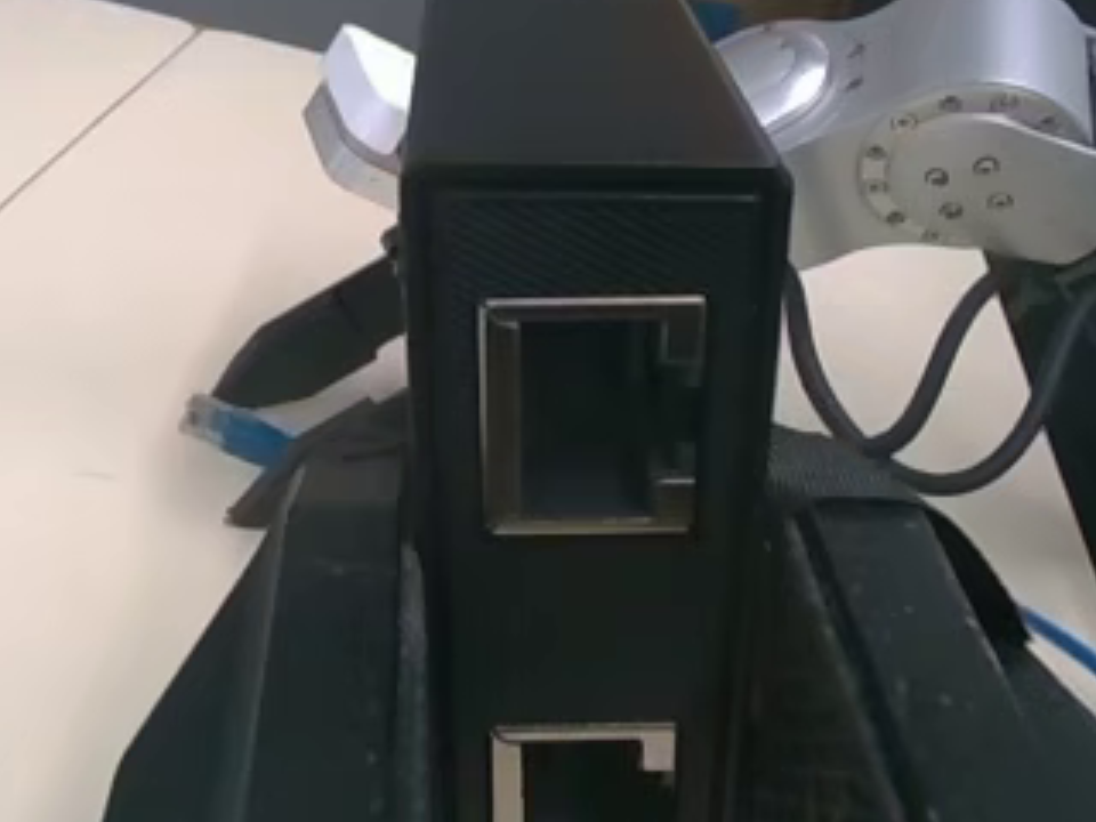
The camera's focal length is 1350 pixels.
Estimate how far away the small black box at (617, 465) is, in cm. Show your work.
Physical size: about 2.0 cm
Opposite edges: (416, 465), (762, 465)
Size in the image = 762 - 416 = 346 px
Distance = focal length * physical size / size in the image = 1350 * 2.0 / 346 = 7.8 cm
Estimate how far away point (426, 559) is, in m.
0.08
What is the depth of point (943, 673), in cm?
6.6
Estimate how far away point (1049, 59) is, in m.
0.34
